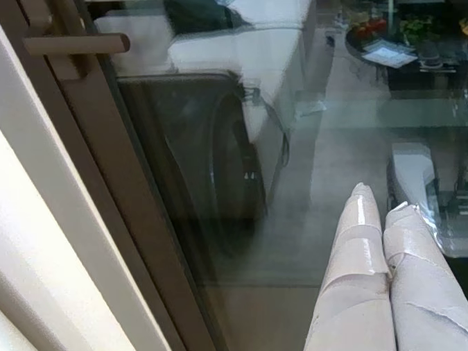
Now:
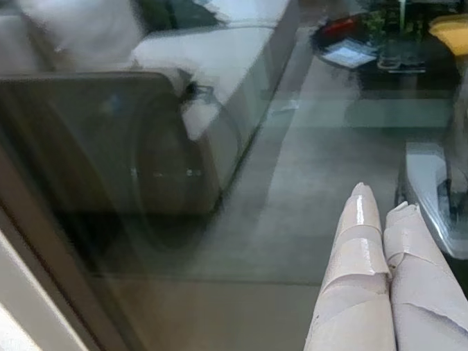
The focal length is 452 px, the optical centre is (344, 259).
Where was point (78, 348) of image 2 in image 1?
out of view
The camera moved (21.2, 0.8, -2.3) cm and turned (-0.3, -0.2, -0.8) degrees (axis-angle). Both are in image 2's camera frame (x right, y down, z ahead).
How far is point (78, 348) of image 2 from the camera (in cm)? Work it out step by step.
In image 1: out of view, so can't triangulate
Estimated depth: about 96.6 cm
